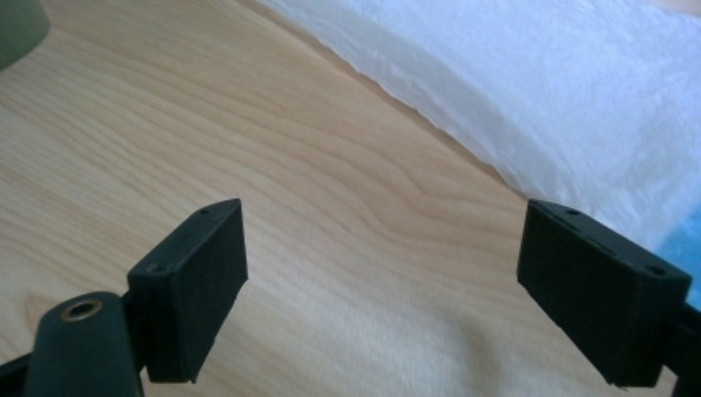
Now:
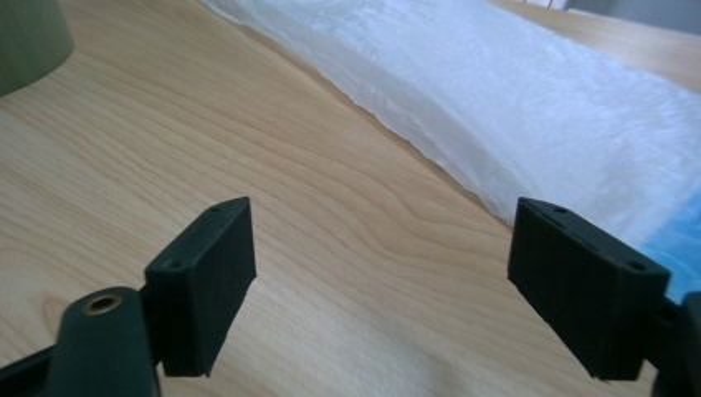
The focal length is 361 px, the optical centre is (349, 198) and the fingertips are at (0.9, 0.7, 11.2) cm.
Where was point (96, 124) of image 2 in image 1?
[82, 108]
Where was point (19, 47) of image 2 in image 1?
out of view
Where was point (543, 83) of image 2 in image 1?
[568, 36]
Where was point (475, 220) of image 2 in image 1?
[491, 195]
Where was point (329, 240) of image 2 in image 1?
[329, 223]
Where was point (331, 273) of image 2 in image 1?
[331, 260]
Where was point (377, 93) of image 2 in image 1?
[380, 58]
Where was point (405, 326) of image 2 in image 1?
[413, 318]
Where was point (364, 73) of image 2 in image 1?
[365, 37]
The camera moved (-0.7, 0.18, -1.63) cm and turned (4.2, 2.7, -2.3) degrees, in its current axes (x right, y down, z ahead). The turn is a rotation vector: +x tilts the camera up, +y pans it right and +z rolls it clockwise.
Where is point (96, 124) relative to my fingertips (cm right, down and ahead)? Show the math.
Same point in image 1: (82, 108)
Lens distortion: small
Without the rotation = (82, 108) rotated by (-4.2, -2.7, 2.3) degrees = (63, 122)
Shift in x = 63 - 96 = -33 px
Pixels from centre = 63 - 349 = -286 px
Depth = (focal length · move right - pixels from centre · move ahead) / shift = (361 · (-0.7) - (-286) · (-1.63)) / (-33) = (-252.7 - 466.18) / (-33) = -718.88 / (-33) = 21.8 cm
Right of the camera = (x - centre x) · depth / focal length = (96 - 349) · 21.8 / 361 = -15.3 cm
Down from the camera = (y - centre y) · depth / focal length = (124 - 198) · 21.8 / 361 = -4.5 cm
From the fingertips = (right, down, depth) - fingertips = (-15.3, -4.5, 21.8) - (0.9, 0.7, 11.2) = (-16.2, -5.2, 10.6) cm
Would closing now pinch that exact spot? no
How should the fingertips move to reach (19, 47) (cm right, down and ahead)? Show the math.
Same point in image 1: out of view, so can't triangulate
Estimated depth ≈ 22.9 cm
Right of the camera ≈ -21.1 cm
Down from the camera ≈ -9.6 cm
From the fingertips = (right, down, depth) - fingertips = (-21.1, -9.6, 22.9) - (0.9, 0.7, 11.2) = (-22.0, -10.3, 11.7) cm
Would closing now pinch that exact spot? no
